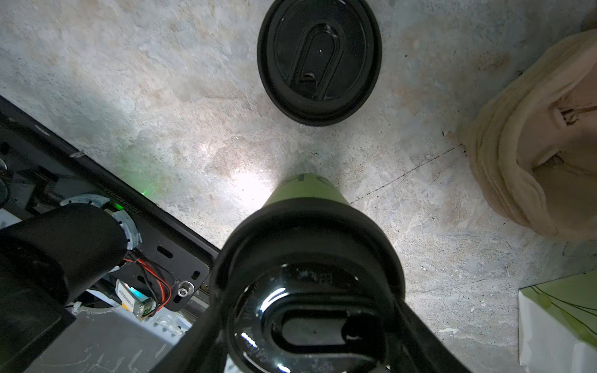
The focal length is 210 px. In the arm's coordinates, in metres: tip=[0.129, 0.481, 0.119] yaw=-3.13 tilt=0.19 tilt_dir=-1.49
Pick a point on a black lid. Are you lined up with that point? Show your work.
Black lid: pixel (320, 38)
Where the gripper would land: (306, 207)
Offset right in the picture ≈ 0.010 m
Offset up in the picture ≈ 0.123 m
Picture right, in the arm's axes = (cos(yaw), sin(yaw)) = (cos(-3.13), sin(-3.13)) = (-1.000, -0.012)
Picture up, in the arm's axes = (-sin(yaw), cos(yaw)) = (0.012, -1.000)
Move = offset right × picture right + offset up × picture up = 0.010 × (-1.000, -0.012) + 0.123 × (0.012, -1.000) = (-0.009, -0.123) m
Target = tip + move = (0.129, 0.481) + (-0.009, -0.123) = (0.120, 0.358) m
Length of the move = √((-0.009)² + (-0.123)²) = 0.123 m
Lined up (within 0.02 m)? 0.123 ≥ 0.02, so no
